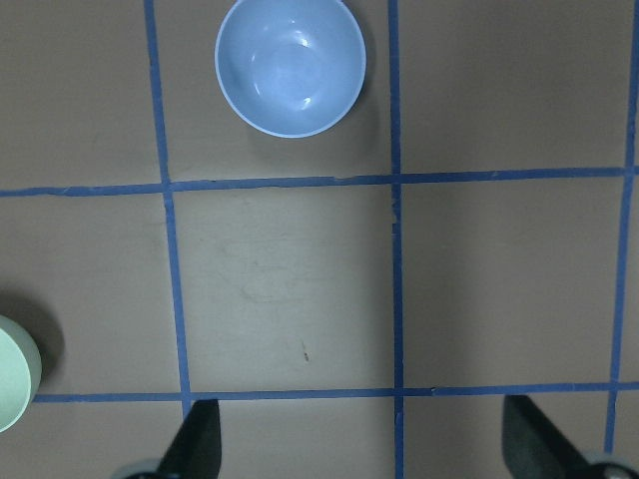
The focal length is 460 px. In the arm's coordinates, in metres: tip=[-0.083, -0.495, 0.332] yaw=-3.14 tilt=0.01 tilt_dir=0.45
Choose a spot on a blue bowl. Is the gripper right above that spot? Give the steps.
Blue bowl: pixel (290, 55)
Spot straight below the gripper: (338, 257)
Gap right in the picture: about -0.046 m
Gap up in the picture: about 0.205 m
Picture right, in the arm's axes = (cos(yaw), sin(yaw)) = (cos(-3.14), sin(-3.14)) = (-1.000, -0.002)
Picture up, in the arm's axes = (-sin(yaw), cos(yaw)) = (0.002, -1.000)
Move = gap right * picture right + gap up * picture up = -0.046 * (-1.000, -0.002) + 0.205 * (0.002, -1.000) = (0.046, -0.205) m
New position = tip + move = (-0.083, -0.495) + (0.046, -0.205) = (-0.037, -0.700) m
Distance to move = sqrt(0.046^2 + (-0.205)^2) = 0.210 m
Lined up (within 0.02 m)? 0.210 >= 0.02, so no
